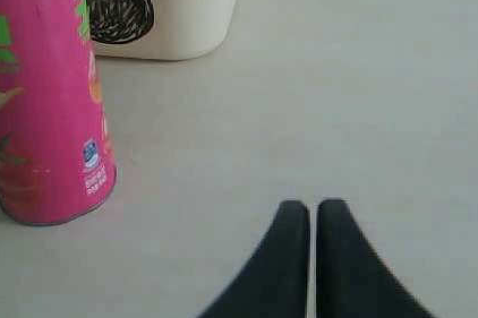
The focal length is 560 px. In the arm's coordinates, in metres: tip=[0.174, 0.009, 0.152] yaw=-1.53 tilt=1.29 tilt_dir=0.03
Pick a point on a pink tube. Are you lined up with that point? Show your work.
Pink tube: at (28, 68)
Where the gripper would land if it went straight down: below the picture
Offset right in the picture: about -0.134 m
Offset up in the picture: about 0.143 m
Picture right, in the arm's axes = (cos(yaw), sin(yaw)) = (cos(-1.53), sin(-1.53)) = (0.041, -0.999)
Picture up, in the arm's axes = (-sin(yaw), cos(yaw)) = (0.999, 0.041)
Move = offset right * picture right + offset up * picture up = -0.134 * (0.041, -0.999) + 0.143 * (0.999, 0.041) = (0.137, 0.140) m
New position = tip + move = (0.174, 0.009) + (0.137, 0.140) = (0.311, 0.149) m
Distance to move = sqrt(0.137^2 + 0.140^2) = 0.196 m
Lined up (within 0.02 m)? 0.196 >= 0.02, so no
